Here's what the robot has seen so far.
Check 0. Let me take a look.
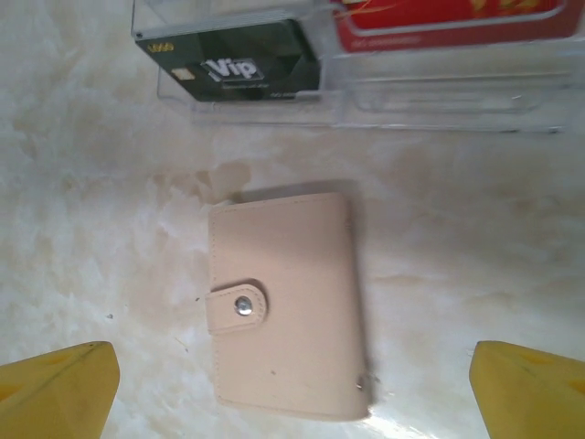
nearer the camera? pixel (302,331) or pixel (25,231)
pixel (302,331)
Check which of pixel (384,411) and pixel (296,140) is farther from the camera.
pixel (296,140)
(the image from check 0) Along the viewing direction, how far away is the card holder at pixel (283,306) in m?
0.172
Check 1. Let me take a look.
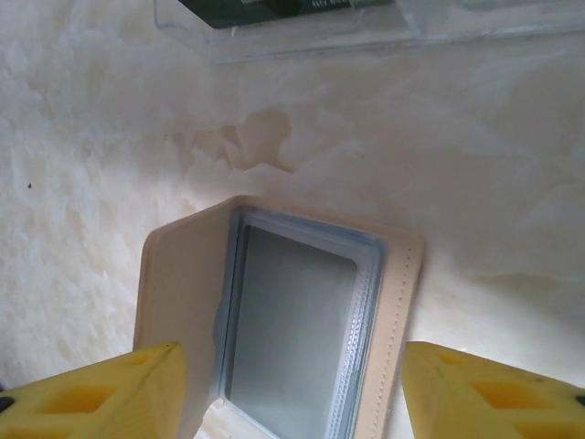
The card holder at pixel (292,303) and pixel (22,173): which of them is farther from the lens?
pixel (22,173)
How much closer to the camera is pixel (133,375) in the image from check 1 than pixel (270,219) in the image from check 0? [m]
0.109
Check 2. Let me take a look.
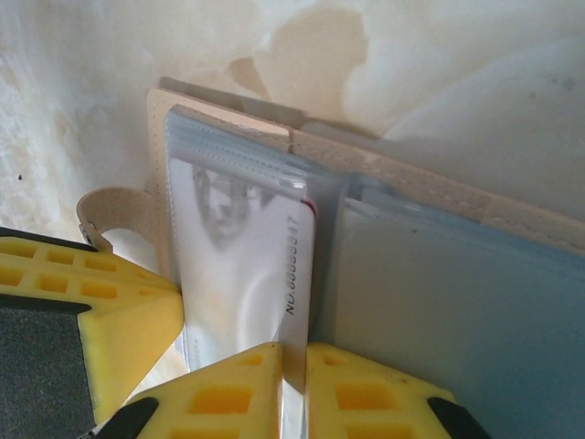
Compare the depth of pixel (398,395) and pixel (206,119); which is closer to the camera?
pixel (398,395)
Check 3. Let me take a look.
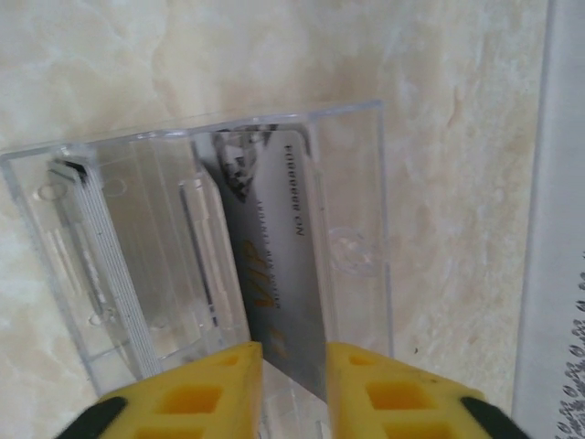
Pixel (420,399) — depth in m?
0.069
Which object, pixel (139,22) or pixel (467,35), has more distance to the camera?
pixel (467,35)
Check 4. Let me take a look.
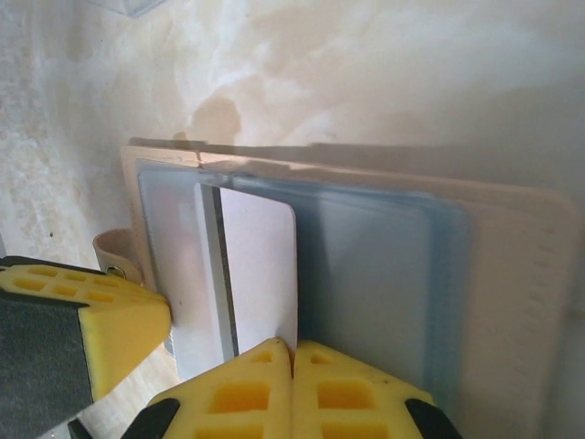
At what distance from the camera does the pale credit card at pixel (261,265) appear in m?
0.104
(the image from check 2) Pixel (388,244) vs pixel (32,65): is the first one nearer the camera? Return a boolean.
True
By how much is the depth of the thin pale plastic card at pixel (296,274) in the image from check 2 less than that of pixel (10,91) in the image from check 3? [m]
0.047
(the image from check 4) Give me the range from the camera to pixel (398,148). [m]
0.075
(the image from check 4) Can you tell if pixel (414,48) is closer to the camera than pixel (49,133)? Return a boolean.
True
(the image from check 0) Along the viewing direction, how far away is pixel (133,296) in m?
0.240
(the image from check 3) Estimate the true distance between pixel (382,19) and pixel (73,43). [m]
0.162
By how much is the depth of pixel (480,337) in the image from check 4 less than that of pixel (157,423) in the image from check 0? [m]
0.153
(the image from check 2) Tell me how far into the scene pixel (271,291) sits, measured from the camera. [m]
0.091
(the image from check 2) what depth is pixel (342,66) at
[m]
0.074
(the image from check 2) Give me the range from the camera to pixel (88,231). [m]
0.133
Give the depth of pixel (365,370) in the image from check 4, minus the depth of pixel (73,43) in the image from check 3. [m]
-0.065
